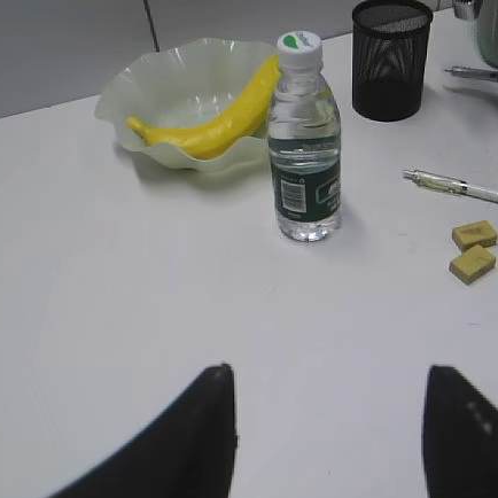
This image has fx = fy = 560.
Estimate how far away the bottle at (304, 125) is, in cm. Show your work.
Real span ≈ 17.0 cm
Endpoints: (304, 31), (304, 240)
Span in pixels = 240 − 31 = 209 px
Depth = focal length × real span / span in pixels = 560 × 17.0 / 209 = 45.6 cm
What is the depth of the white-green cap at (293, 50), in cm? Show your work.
Real span ≈ 2.9 cm
Endpoints: (278, 50), (321, 50)
Span in pixels = 321 − 278 = 43 px
Depth = focal length × real span / span in pixels = 560 × 2.9 / 43 = 37.8 cm
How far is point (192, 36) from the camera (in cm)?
67.7
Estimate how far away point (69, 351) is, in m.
0.421
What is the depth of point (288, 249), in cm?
48.7
